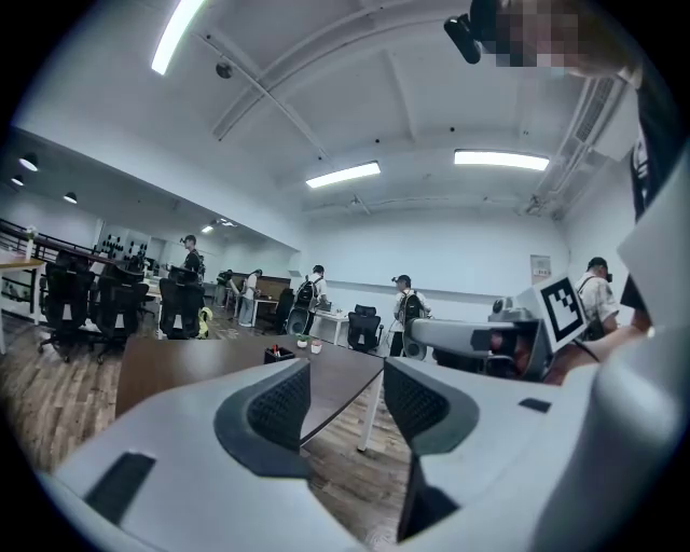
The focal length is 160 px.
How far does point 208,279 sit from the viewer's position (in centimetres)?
453.6

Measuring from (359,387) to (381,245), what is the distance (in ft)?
9.611

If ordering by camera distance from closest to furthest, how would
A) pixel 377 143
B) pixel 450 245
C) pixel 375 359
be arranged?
pixel 375 359 < pixel 377 143 < pixel 450 245

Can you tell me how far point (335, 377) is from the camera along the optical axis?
0.673 meters

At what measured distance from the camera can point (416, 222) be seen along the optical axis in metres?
2.989

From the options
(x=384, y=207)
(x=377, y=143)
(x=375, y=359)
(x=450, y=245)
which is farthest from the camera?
(x=384, y=207)

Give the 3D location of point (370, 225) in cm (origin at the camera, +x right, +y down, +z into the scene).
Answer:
(49.3, -108.5, 342.1)

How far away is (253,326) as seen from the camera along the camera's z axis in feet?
12.478

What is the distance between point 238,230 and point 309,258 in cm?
346.0

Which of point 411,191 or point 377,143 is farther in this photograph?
point 411,191

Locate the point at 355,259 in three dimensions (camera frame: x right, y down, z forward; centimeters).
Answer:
(16.2, -35.0, 344.7)

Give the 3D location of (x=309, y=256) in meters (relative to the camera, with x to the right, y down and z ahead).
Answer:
(-0.950, -0.493, 3.998)

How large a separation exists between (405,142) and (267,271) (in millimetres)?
4712

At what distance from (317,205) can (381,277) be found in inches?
90.62

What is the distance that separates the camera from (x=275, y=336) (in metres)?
1.114

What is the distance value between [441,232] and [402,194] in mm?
1034

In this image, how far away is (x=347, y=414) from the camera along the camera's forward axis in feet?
4.245

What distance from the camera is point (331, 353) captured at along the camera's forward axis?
1014 millimetres

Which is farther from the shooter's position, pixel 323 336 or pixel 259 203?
pixel 323 336

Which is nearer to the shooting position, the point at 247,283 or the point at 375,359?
the point at 375,359

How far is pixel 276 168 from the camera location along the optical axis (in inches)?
111.03

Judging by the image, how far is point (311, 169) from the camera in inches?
110.01

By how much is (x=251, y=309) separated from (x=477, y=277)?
5.011m
